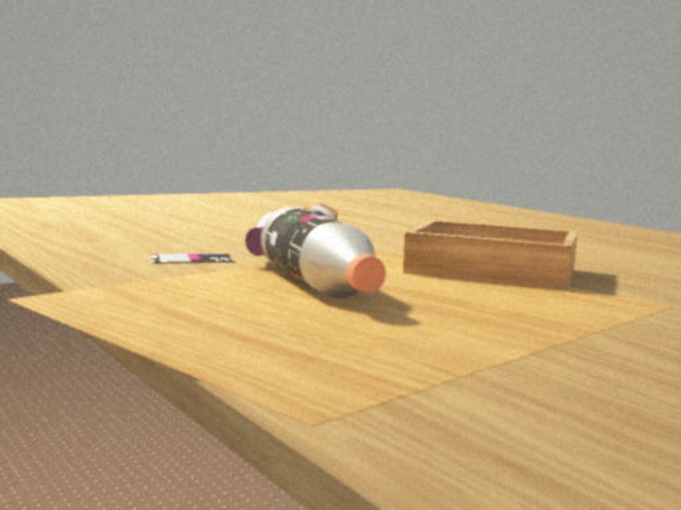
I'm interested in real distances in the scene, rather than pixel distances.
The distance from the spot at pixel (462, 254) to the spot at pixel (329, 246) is 0.186 m.
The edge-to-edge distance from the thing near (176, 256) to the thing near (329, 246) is 0.055 m.
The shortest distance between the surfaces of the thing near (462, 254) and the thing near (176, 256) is 0.178 m.
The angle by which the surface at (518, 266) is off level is 90°.
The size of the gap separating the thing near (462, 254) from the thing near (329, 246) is 0.075 m.
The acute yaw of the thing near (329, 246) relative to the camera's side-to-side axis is 68°.
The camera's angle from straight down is 80°.
